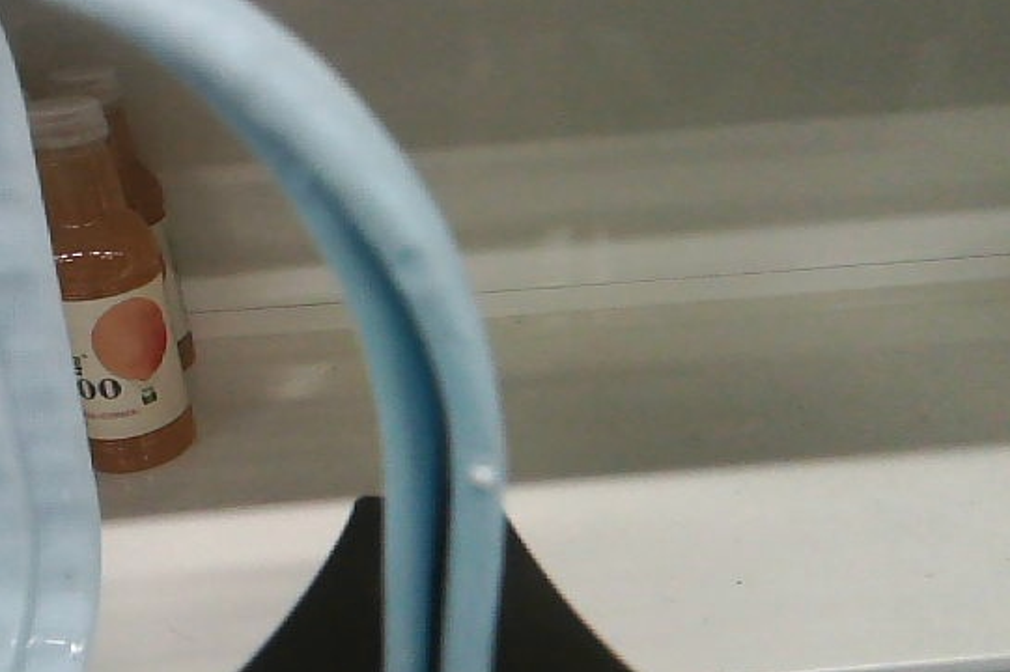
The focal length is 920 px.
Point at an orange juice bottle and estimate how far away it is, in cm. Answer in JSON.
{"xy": [137, 409], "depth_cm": 49.7}
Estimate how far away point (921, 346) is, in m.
0.579
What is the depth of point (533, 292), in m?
0.654
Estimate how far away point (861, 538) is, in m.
0.418
